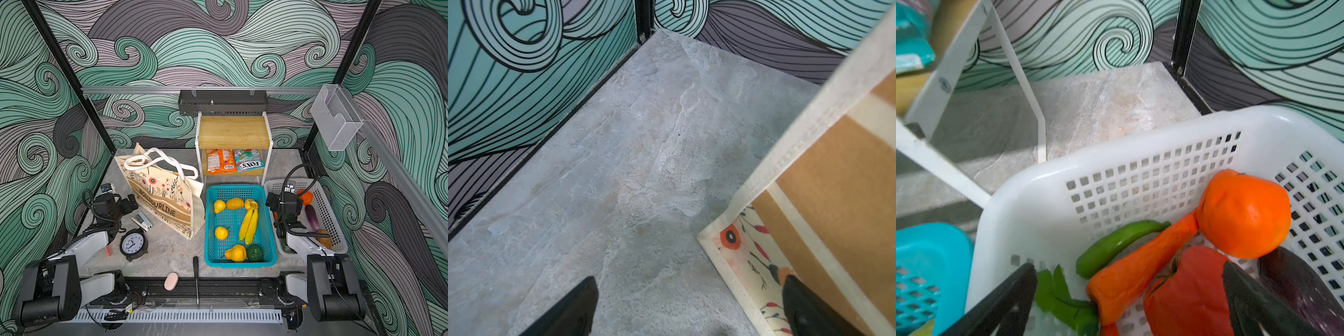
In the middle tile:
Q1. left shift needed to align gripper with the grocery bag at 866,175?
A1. No.

